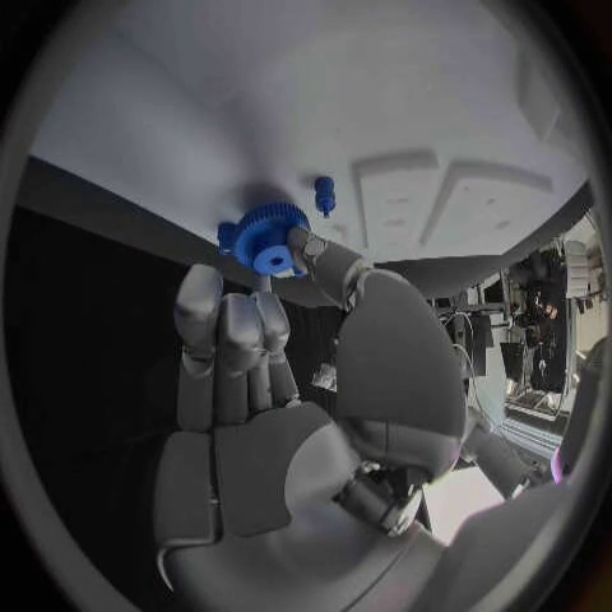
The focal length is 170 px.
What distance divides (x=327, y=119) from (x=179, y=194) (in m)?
0.113

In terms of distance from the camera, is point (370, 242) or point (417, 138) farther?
point (370, 242)

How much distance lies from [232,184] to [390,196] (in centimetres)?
11.1

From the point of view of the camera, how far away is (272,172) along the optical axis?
3.83 inches

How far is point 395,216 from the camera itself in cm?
12.1

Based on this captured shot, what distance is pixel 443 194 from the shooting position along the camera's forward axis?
3.60 inches

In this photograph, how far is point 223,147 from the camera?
75 mm

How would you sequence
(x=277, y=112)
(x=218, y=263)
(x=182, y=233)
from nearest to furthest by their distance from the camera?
(x=277, y=112)
(x=182, y=233)
(x=218, y=263)

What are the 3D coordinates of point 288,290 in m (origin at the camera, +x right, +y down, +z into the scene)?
(-0.032, -0.031, 0.443)

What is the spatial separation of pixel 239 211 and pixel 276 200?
0.034 meters

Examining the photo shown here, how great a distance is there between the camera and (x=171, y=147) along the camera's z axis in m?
0.065

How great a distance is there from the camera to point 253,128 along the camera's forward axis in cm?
6.7

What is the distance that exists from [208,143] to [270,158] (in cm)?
3.7

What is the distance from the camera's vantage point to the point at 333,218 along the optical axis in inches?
5.71

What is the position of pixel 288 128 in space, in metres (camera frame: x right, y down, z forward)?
(-0.006, -0.072, 0.069)

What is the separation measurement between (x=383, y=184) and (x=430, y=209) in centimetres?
6.0

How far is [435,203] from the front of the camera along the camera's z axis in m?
0.103

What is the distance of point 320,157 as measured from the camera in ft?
0.284

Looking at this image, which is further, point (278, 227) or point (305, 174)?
point (278, 227)

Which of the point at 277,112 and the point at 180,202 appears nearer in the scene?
the point at 277,112

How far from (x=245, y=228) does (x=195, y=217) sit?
0.062 meters

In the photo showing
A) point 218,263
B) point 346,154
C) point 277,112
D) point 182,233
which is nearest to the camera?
point 277,112

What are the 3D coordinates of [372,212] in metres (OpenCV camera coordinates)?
(0.056, -0.058, 0.120)
